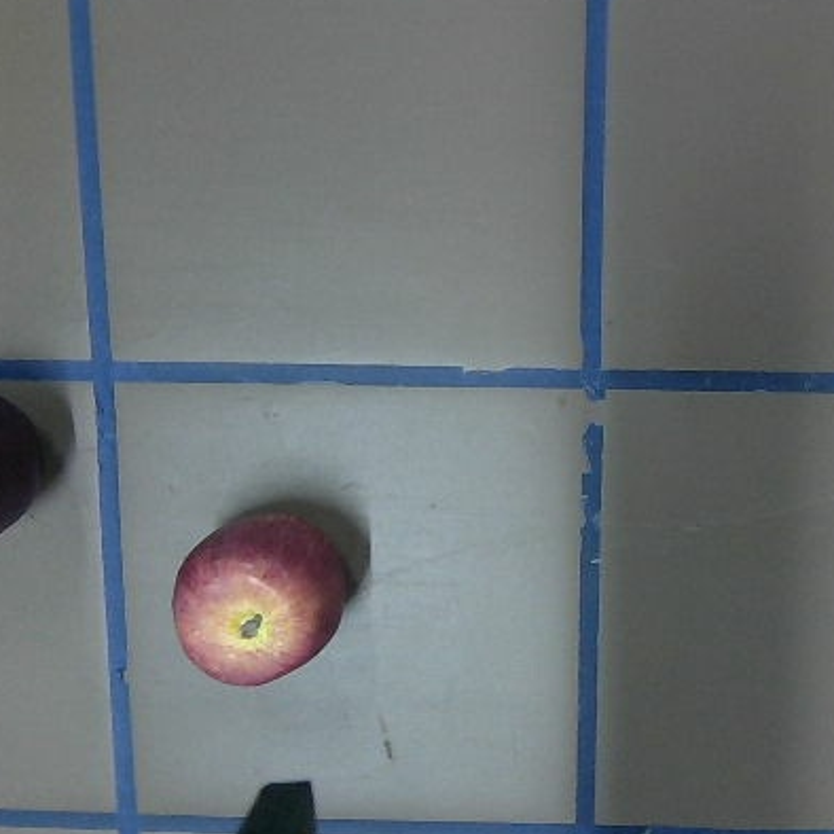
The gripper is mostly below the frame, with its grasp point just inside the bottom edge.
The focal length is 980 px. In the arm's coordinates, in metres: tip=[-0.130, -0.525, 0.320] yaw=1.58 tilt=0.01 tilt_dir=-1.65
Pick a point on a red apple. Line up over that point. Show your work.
Red apple: pixel (261, 589)
Going straight down, the gripper lands at: (569, 488)
Error right in the image ≈ -0.138 m
Error up in the image ≈ -0.034 m
Image right, in the arm's axes = (cos(yaw), sin(yaw)) = (cos(1.58), sin(1.58)) = (-0.009, 1.000)
Image up, in the arm's axes = (-sin(yaw), cos(yaw)) = (-1.000, -0.009)
Move = error right × image right + error up × image up = -0.138 × (-0.009, 1.000) + (-0.034) × (-1.000, -0.009) = (0.035, -0.138) m
New position = tip + move = (-0.130, -0.525) + (0.035, -0.138) = (-0.095, -0.663) m
Length of the move = √(0.035² + (-0.138)²) = 0.142 m
Lined up to begin with (within 0.02 m)? 0.142 ≥ 0.02, so no
